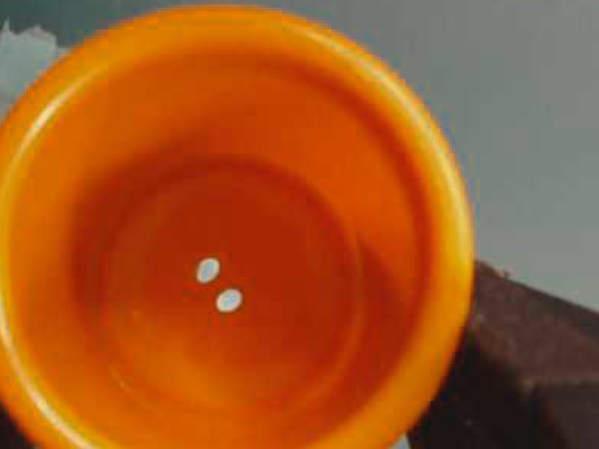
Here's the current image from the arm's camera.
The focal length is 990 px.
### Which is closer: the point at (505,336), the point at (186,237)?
The point at (505,336)

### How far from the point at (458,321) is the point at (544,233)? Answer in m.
About 0.126 m

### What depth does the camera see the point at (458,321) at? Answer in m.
About 0.109 m

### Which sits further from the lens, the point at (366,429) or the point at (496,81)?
The point at (496,81)

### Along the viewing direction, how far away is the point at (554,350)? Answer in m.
About 0.096 m

